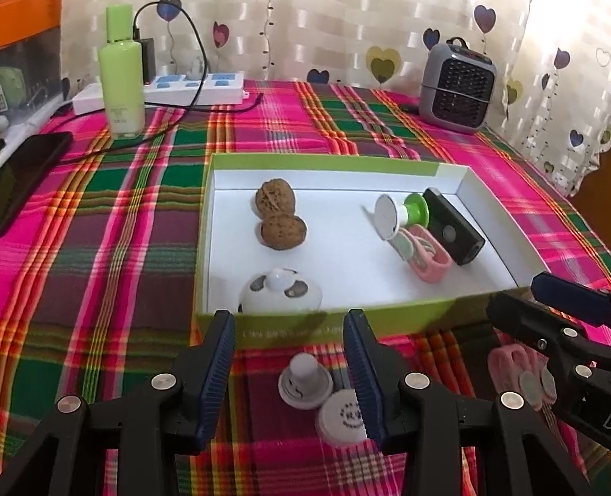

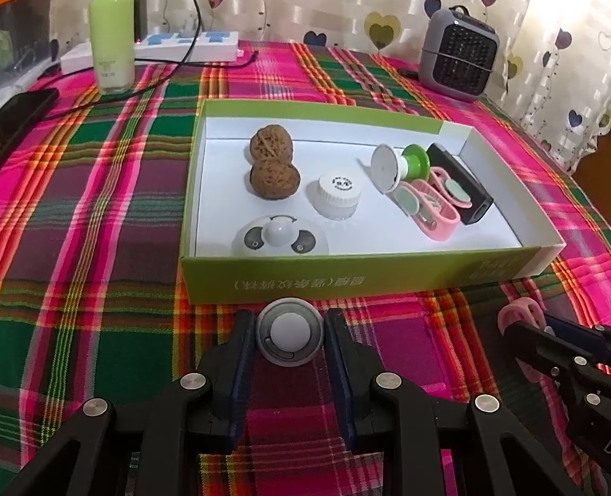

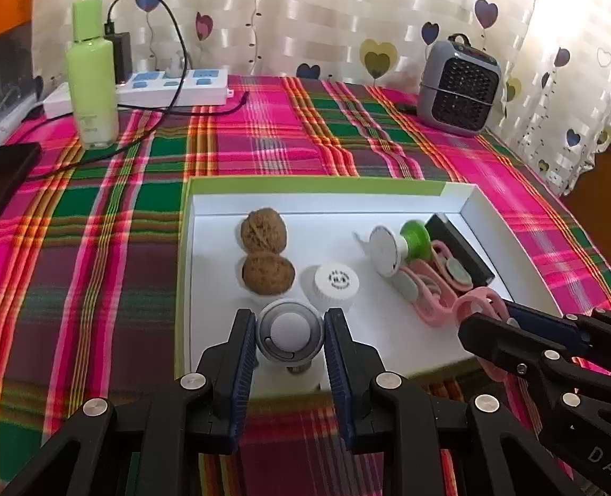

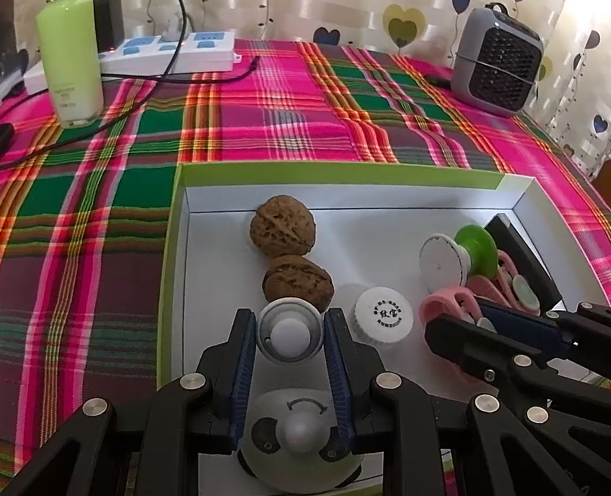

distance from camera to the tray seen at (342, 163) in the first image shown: 0.259 meters.
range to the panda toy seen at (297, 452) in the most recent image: 0.090 meters.
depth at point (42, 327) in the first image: 0.147 meters.
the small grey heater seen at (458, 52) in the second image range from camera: 0.363 meters.
